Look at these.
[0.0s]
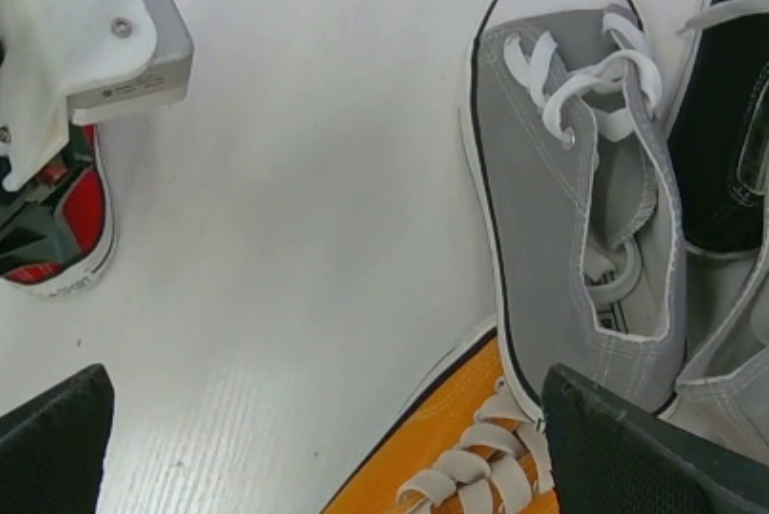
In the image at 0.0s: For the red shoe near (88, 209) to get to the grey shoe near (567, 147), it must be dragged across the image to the right.
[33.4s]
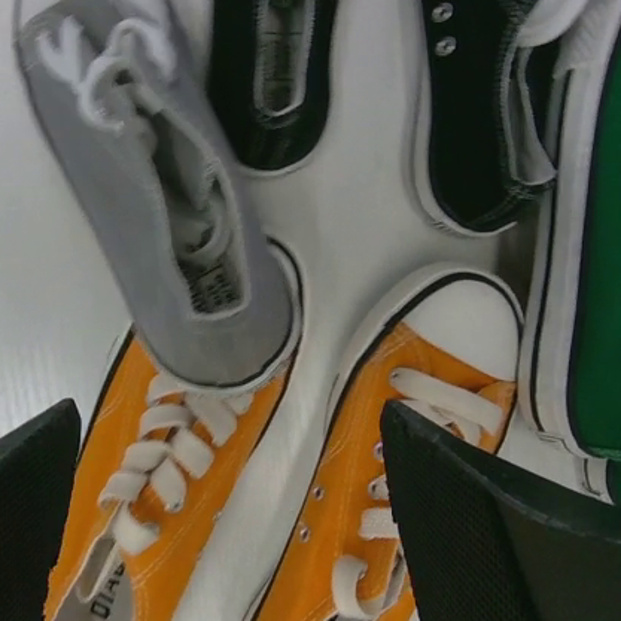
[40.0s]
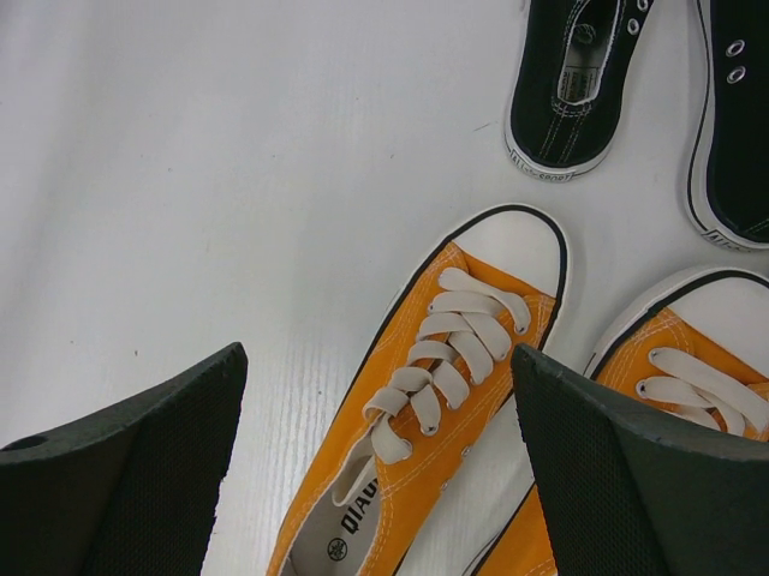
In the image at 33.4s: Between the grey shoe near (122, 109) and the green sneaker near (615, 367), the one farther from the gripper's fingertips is the green sneaker.
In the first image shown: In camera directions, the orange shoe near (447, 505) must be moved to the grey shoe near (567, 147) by 4.8 cm to the right, 13.5 cm up and 1.0 cm forward.
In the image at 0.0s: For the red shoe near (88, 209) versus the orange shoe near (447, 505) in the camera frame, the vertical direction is up.
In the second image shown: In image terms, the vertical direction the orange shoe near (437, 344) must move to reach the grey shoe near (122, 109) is up.
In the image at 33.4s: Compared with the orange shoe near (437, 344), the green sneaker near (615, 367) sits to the right in the photo.
